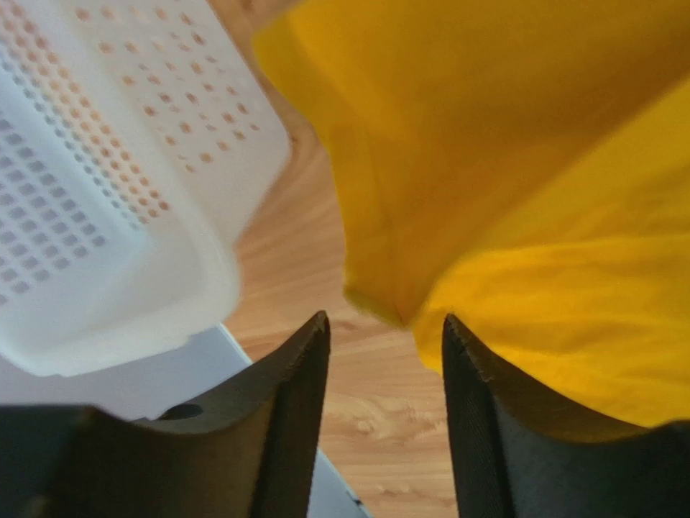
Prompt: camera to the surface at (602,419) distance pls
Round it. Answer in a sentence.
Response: The surface at (602,419) is at a depth of 3 in.

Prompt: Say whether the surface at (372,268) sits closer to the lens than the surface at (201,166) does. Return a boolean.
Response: False

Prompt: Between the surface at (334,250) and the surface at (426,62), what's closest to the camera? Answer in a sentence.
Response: Between the surface at (334,250) and the surface at (426,62), the one that comes first in depth is the surface at (426,62).

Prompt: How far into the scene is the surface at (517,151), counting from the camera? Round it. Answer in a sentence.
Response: The range from the camera to the surface at (517,151) is 8 in.

